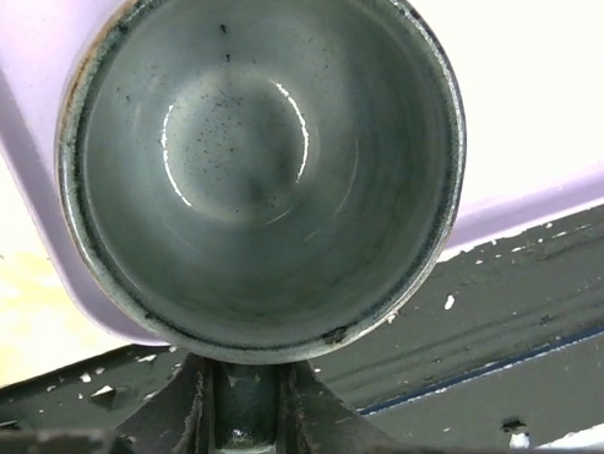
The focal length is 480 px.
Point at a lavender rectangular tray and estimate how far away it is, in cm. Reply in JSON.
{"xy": [540, 59], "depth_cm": 17.5}
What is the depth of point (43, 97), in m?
0.16
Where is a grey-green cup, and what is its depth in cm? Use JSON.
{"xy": [262, 145], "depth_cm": 12.6}
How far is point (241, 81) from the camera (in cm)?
11.8
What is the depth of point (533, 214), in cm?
18.8
